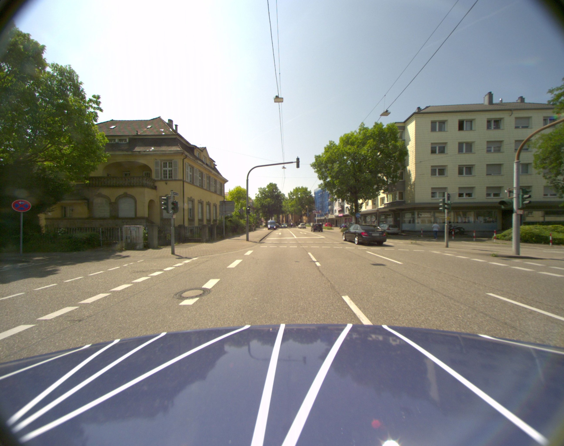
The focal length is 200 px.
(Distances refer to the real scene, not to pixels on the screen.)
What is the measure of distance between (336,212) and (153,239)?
61.2 metres

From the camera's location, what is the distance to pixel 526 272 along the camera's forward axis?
7098 millimetres

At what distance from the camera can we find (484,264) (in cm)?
847

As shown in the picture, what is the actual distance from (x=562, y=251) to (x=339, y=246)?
16.0 m

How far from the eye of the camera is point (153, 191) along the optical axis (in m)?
19.8

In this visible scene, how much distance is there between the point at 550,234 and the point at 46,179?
125ft

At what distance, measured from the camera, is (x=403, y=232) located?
91.7 feet

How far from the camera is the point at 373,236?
38.6 feet

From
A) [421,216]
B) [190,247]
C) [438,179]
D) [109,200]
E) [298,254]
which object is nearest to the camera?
[298,254]

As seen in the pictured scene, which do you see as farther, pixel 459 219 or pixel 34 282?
pixel 459 219

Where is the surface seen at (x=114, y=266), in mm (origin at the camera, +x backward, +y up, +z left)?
(-8412, -1769, 7140)

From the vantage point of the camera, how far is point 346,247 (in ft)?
47.1

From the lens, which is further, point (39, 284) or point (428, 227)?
point (428, 227)

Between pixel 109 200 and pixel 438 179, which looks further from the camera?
pixel 438 179

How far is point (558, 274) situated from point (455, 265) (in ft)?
9.02

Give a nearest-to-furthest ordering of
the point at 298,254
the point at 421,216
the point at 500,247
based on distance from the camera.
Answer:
the point at 298,254 → the point at 500,247 → the point at 421,216

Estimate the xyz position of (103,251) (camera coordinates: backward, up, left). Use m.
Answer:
(-12.26, -1.61, 11.11)

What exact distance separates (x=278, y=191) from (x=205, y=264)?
2543 inches

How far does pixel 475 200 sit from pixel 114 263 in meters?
36.0

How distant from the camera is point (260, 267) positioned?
25.2ft

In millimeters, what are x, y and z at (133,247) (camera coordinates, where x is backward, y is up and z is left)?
(-12284, -1410, 9275)

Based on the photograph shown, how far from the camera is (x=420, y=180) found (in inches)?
990

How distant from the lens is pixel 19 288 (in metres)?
5.76
